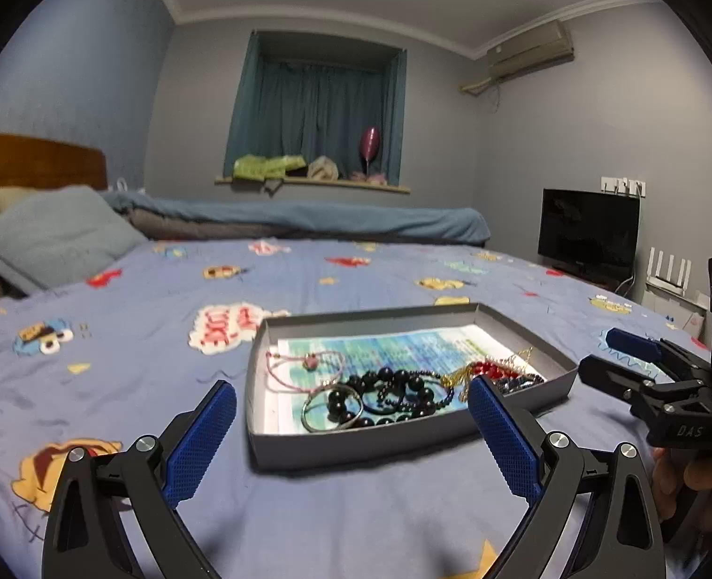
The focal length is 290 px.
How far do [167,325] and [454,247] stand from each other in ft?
3.795

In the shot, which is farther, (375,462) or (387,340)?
(387,340)

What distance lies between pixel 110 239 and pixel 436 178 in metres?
2.462

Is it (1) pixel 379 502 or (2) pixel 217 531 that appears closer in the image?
(2) pixel 217 531

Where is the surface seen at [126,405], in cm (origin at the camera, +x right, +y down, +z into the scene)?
(-20.1, 9.9, 17.8)

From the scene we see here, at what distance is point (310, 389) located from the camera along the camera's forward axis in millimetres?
245

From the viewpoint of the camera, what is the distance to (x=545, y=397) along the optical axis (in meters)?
0.204

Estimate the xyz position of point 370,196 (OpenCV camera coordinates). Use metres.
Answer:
(0.119, -0.786, 2.349)

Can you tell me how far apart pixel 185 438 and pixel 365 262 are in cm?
75.7

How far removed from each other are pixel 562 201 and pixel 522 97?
1.125 m

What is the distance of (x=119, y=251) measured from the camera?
673 mm

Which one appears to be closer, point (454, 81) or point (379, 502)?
point (379, 502)

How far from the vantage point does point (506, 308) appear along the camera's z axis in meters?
0.479

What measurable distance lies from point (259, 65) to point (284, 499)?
314.7 cm

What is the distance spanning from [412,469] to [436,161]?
2648 mm

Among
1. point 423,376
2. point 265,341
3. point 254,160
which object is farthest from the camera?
point 254,160

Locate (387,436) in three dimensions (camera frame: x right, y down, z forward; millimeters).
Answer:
(20, 93, 165)

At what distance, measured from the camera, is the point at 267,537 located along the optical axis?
106mm

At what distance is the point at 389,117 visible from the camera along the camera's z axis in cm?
234.0

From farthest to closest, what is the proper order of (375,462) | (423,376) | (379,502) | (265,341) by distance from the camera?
(265,341), (423,376), (375,462), (379,502)

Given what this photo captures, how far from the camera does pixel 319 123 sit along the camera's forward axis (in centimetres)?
259.8

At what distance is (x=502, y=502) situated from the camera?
4.93 inches

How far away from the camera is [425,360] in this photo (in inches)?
11.88
